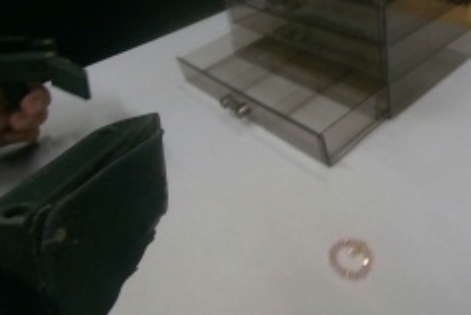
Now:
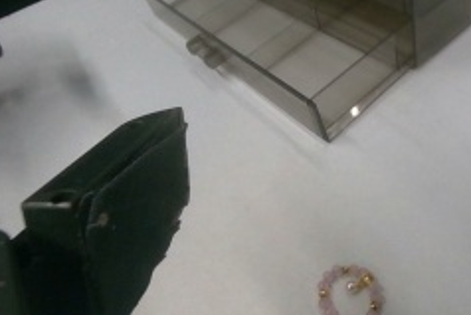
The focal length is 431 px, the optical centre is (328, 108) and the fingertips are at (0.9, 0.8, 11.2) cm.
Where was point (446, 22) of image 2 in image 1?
[410, 88]
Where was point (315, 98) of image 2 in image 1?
[323, 133]
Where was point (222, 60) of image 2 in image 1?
[247, 112]
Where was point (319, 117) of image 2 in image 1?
[325, 147]
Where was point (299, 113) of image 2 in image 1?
[308, 147]
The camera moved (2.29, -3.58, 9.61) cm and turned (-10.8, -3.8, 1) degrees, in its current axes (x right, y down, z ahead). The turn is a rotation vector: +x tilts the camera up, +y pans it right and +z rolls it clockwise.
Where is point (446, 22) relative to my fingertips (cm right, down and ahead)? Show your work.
Same point in image 1: (410, 88)
Lens distortion: small
With the camera's turn undone = (410, 88) rotated by (10.8, 3.8, -1) degrees = (442, 2)
Parallax in y = 2 - 22 = -20 px
Pixels from centre = 2 - 108 = -106 px
Depth = (focal length * move down - pixels from centre * move ahead) / parallax = (431 * (-3.58) - (-106) * 9.61) / (-20) = (-1542.98 - (-1018.66)) / (-20) = -524.32 / (-20) = 26.2 cm
Right of the camera = (x - centre x) * depth / focal length = (446 - 328) * 26.2 / 431 = 7.2 cm
Down from the camera = (y - centre y) * depth / focal length = (22 - 108) * 26.2 / 431 = -5.2 cm
From the fingertips = (right, down, depth) - fingertips = (7.2, -5.2, 26.2) - (0.9, 0.8, 11.2) = (6.3, -6.0, 15.0) cm
Between the fingers? no
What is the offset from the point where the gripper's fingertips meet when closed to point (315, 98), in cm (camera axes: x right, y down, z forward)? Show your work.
Same point in image 1: (323, 133)
Lens distortion: small
With the camera's turn undone = (323, 133) rotated by (10.8, 3.8, -1) degrees = (351, 51)
Parallax in y = 51 - 98 = -47 px
Pixels from centre = 51 - 108 = -57 px
Depth = (focal length * move down - pixels from centre * move ahead) / parallax = (431 * (-3.58) - (-57) * 9.61) / (-47) = (-1542.98 - (-547.77)) / (-47) = -995.21 / (-47) = 21.2 cm
Right of the camera = (x - centre x) * depth / focal length = (315 - 328) * 21.2 / 431 = -0.6 cm
Down from the camera = (y - centre y) * depth / focal length = (98 - 108) * 21.2 / 431 = -0.5 cm
From the fingertips = (right, down, depth) - fingertips = (-0.6, -0.5, 21.2) - (0.9, 0.8, 11.2) = (-1.5, -1.3, 10.0) cm
Between the fingers? no
